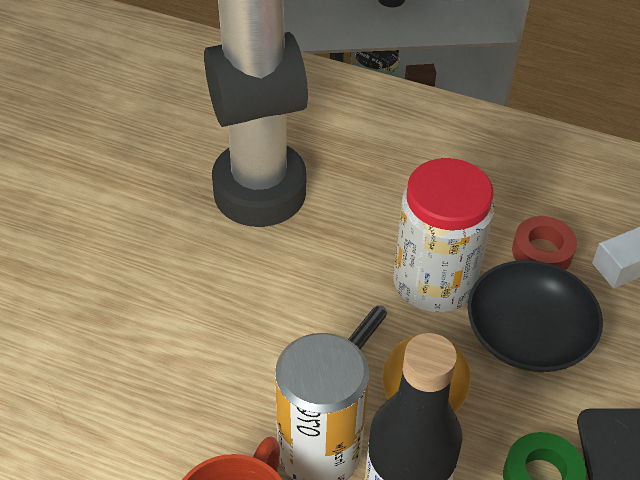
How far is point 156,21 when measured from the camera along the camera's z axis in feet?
3.771

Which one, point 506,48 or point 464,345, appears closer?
point 464,345

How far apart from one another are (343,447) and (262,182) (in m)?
0.287

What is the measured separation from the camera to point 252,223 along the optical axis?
95.0 centimetres

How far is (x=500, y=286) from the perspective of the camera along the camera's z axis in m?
0.902

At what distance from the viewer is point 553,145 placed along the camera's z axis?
1035mm

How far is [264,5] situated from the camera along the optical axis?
0.792m

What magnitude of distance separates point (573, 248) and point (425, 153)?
185 millimetres

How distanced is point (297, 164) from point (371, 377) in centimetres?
22.4

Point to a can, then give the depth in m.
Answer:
(321, 407), 0.698 m

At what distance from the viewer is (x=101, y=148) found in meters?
1.020

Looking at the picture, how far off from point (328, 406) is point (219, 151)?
0.395m

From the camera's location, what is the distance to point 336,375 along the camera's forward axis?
0.713 metres

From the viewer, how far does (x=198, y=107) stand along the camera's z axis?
1061 millimetres

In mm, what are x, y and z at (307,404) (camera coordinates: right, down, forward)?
(-9, 112, 699)

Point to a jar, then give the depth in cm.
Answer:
(442, 234), 81.5 cm

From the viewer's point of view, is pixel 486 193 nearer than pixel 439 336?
No

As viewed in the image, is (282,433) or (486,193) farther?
(486,193)

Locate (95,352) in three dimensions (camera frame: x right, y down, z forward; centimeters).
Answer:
(-19.0, 9.5, 86.6)
